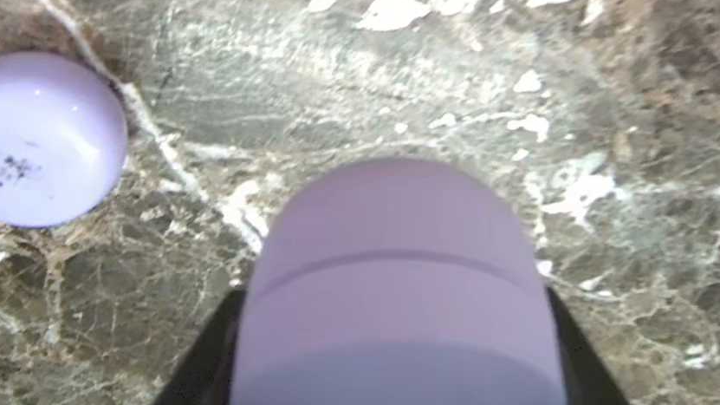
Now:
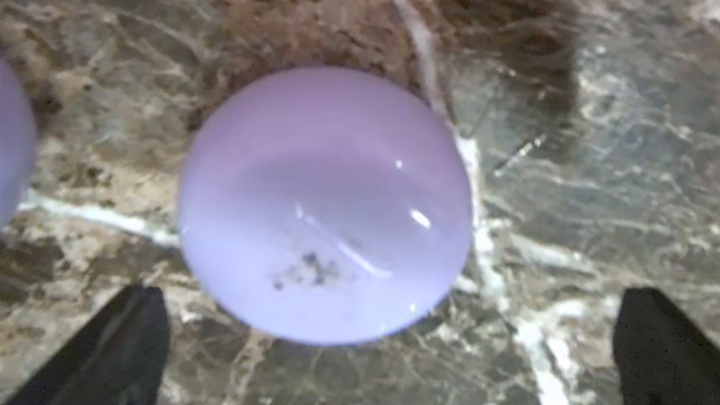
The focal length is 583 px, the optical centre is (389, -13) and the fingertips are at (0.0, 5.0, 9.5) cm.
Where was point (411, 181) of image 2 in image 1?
[65, 101]
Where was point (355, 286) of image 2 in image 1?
[43, 173]
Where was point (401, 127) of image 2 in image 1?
[60, 75]
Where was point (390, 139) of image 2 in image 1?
[51, 81]
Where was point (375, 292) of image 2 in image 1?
[58, 175]
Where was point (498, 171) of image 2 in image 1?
[154, 100]
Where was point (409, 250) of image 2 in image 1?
[69, 142]
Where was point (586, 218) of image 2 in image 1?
[224, 119]
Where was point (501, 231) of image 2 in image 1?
[176, 141]
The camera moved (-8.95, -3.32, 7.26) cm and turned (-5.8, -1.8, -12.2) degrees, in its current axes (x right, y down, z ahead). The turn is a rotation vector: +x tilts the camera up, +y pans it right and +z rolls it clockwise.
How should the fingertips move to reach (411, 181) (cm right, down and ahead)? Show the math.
In image 1: (65, 101)
Lens distortion: small
Without the rotation = (65, 101) rotated by (5.8, 1.8, 12.2) degrees = (81, -27)
Shift in x = 81 - 411 = -330 px
Pixels from centre = 81 - 389 = -308 px
Depth = (focal length × move right - pixels from centre × move ahead) / shift = (583 × (-8.95) - (-308) × 7.26) / (-330) = (-5217.85 - (-2236.08)) / (-330) = -2981.77 / (-330) = 9.0 cm
Right of the camera ≈ 0.3 cm
Down from the camera ≈ 2.8 cm
Offset = (right, down, depth) - fingertips = (0.3, 2.8, 9.0) - (0.0, 5.0, 9.5) = (0.3, -2.2, -0.5) cm
Between the fingers? no
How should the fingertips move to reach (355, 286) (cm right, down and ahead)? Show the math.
In image 1: (43, 173)
Lens distortion: small
Without the rotation = (43, 173) rotated by (5.8, 1.8, 12.2) degrees = (50, 36)
Shift in x = 50 - 355 = -305 px
Pixels from centre = 50 - 389 = -339 px
Depth = (focal length × move right - pixels from centre × move ahead) / shift = (583 × (-8.95) - (-339) × 7.26) / (-305) = (-5217.85 - (-2461.14)) / (-305) = -2756.71 / (-305) = 9.0 cm
Right of the camera ≈ -0.5 cm
Down from the camera ≈ 4.3 cm
Offset = (right, down, depth) - fingertips = (-0.5, 4.3, 9.0) - (0.0, 5.0, 9.5) = (-0.5, -0.7, -0.5) cm
Between the fingers? yes
